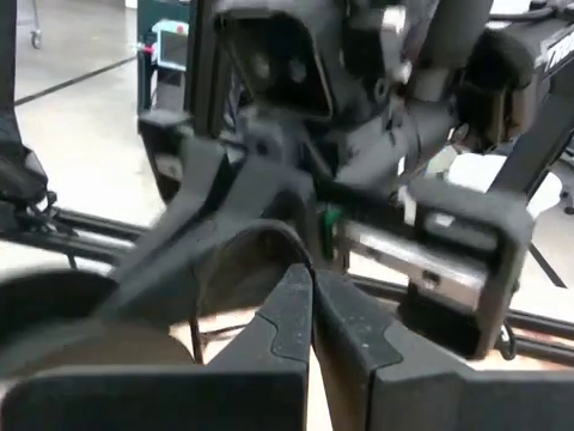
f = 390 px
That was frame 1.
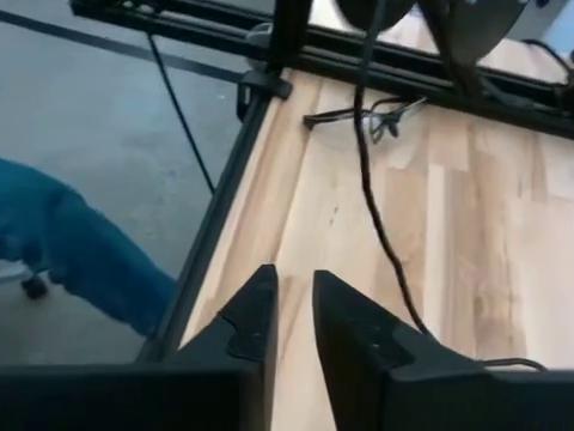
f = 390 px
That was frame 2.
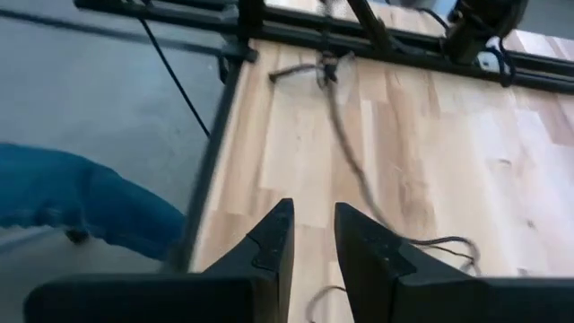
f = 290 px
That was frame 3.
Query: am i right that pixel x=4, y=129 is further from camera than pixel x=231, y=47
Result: Yes
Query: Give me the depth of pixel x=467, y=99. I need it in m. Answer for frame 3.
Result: About 0.473 meters
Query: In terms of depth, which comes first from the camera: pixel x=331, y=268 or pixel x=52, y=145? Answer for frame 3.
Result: Pixel x=331, y=268
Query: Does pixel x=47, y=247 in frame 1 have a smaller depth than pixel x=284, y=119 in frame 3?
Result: No
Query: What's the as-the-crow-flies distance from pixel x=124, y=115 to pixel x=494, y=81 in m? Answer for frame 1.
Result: About 2.914 meters
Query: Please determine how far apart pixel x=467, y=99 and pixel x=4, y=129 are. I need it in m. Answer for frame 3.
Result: About 1.581 meters
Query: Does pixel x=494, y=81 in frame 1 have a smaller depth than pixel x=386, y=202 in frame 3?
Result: Yes
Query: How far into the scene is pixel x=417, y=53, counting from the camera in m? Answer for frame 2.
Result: About 0.496 meters
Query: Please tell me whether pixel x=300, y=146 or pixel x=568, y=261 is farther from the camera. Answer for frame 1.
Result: Pixel x=568, y=261
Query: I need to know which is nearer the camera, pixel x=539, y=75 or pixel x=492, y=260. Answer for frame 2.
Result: Pixel x=492, y=260
